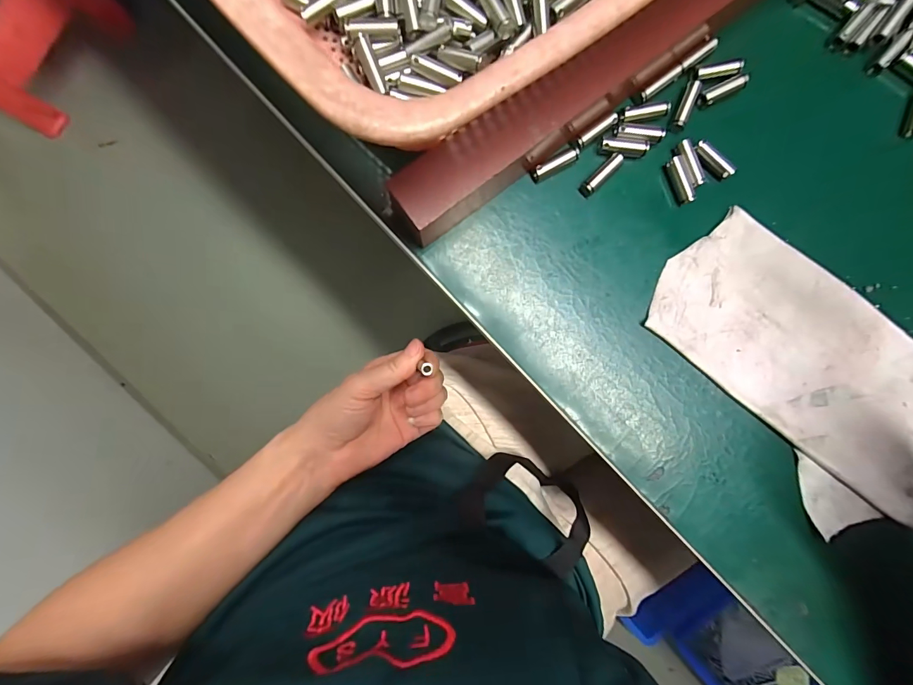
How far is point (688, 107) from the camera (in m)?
0.201
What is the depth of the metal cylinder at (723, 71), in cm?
20.0
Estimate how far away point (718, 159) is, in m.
0.200
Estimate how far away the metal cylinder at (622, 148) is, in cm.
20.4
